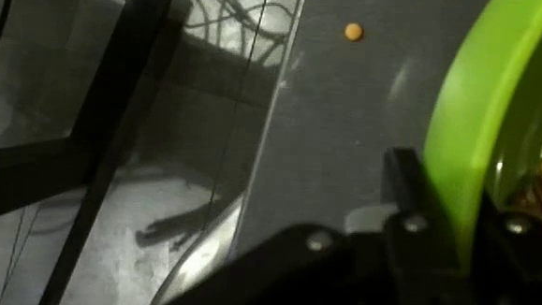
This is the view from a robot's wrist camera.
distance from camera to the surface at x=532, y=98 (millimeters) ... 185
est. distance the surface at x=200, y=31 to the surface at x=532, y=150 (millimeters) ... 963
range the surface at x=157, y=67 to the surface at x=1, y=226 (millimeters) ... 375
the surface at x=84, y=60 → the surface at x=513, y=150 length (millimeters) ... 1032
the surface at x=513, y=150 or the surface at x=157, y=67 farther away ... surface at x=157, y=67
